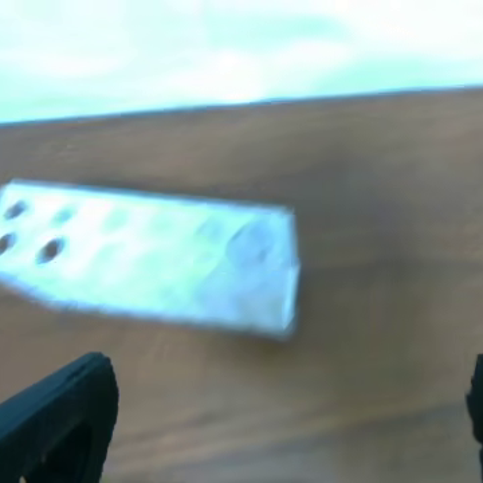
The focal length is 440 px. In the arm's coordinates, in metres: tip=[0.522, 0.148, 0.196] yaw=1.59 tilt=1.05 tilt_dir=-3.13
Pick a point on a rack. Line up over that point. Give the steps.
Rack: pixel (146, 255)
Spot straight below the gripper: (313, 428)
Error right in the image ≈ -0.092 m
Error up in the image ≈ 0.084 m
Image right, in the arm's axes = (cos(yaw), sin(yaw)) = (cos(1.59), sin(1.59)) = (-0.019, 1.000)
Image up, in the arm's axes = (-sin(yaw), cos(yaw)) = (-1.000, -0.019)
Move = error right × image right + error up × image up = -0.092 × (-0.019, 1.000) + 0.084 × (-1.000, -0.019) = (-0.082, -0.094) m
New position = tip + move = (0.522, 0.148) + (-0.082, -0.094) = (0.440, 0.054) m
Length of the move = √((-0.082)² + (-0.094)²) = 0.125 m
Lined up before moving (within 0.02 m)? 0.125 ≥ 0.02, so no
